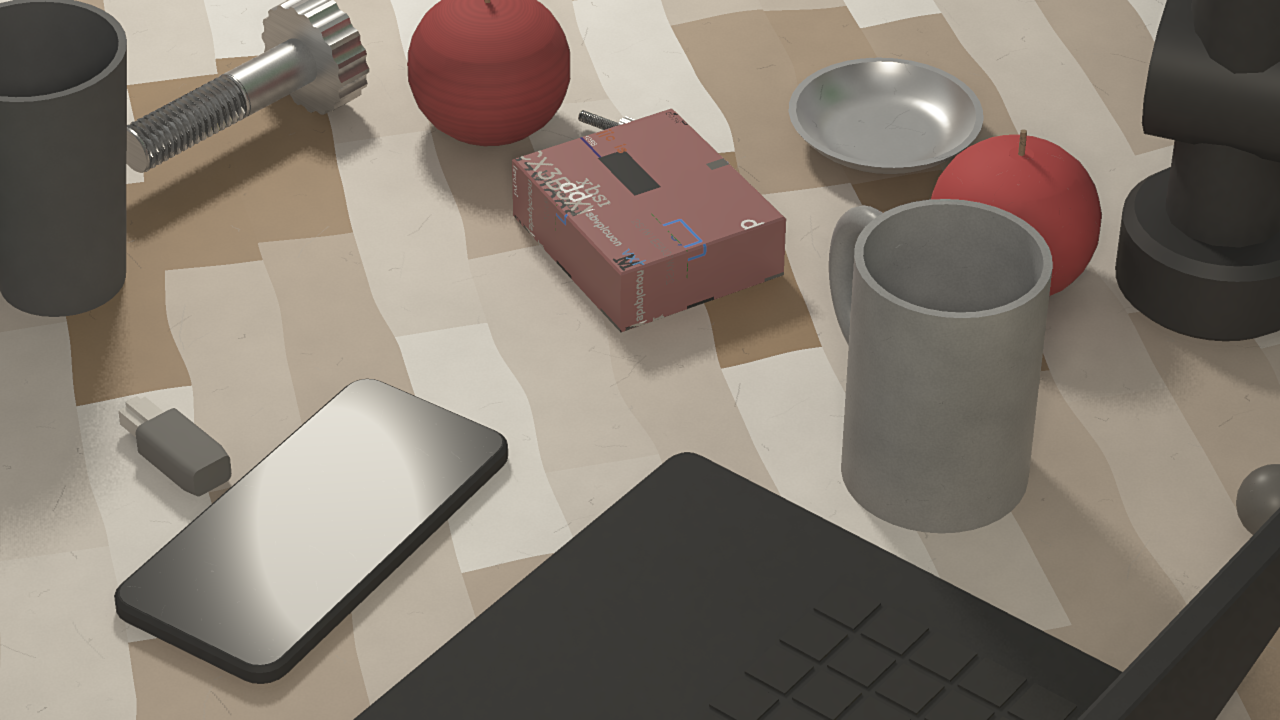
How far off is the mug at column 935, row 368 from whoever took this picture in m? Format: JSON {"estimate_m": 1.029}
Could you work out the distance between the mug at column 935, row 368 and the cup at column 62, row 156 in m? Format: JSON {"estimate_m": 0.325}
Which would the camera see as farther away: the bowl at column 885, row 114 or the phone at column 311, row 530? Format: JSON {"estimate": "bowl"}
